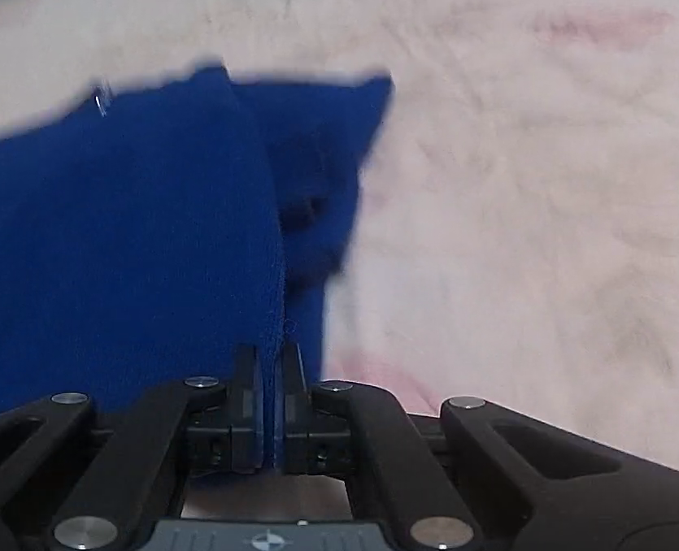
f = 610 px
**Now determine: the blue garment located at <14, 272> or the spot at <597, 318>, which is farther from the camera?
A) the spot at <597, 318>
B) the blue garment located at <14, 272>**
B

**How do the spot at <63, 239> and the spot at <580, 58> compare, which is closer to the camera?
A) the spot at <580, 58>
B) the spot at <63, 239>**
B

**Estimate the true distance between the sheet located at <599, 175> and the blue garment located at <14, 272>.
A) 197.9 cm
B) 25.2 cm
C) 50.1 cm
D) 99.5 cm**
B

**How far would I have to move to get from the spot at <362, 163> to the spot at <282, 161> in a straight line?
A) 2.1 cm
B) 3.7 cm
C) 1.2 cm
D) 6.6 cm**
B

**Give me the depth of the sheet located at <599, 175>.
A) 14.9 cm
B) 22.8 cm
C) 53.4 cm
D) 34.9 cm**
B

**If you measured straight from the spot at <32, 253> to the spot at <28, 455> with a ruler, what would you get?
A) 19.9 cm
B) 43.7 cm**
A

